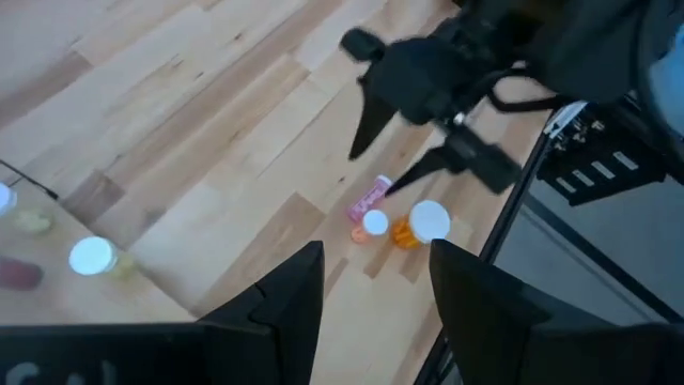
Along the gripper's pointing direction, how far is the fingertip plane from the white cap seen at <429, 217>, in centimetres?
23.9 cm
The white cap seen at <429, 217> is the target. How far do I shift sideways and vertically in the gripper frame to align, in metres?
0.077 m to the right, 0.091 m down
